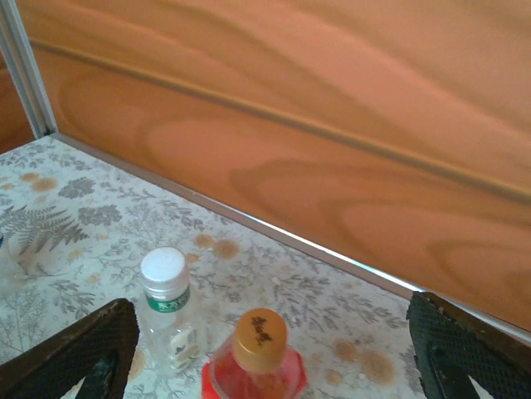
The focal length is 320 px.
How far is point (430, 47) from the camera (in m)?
0.34
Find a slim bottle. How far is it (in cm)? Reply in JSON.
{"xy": [170, 316], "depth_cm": 29.2}
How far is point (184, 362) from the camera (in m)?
0.34
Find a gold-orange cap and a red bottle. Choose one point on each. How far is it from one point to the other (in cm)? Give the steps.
Gold-orange cap: pixel (260, 334), depth ≈ 16.8 cm
Red bottle: pixel (255, 365), depth ≈ 16.5 cm
Gap in the image plane ≈ 1.5 cm
Depth gap = 16.8 - 16.5 = 0.3 cm
Straight-line distance = sqrt(gap in the image plane^2 + depth gap^2) = sqrt(1.5^2 + 0.3^2) = 1.5 cm
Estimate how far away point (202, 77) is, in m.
0.49
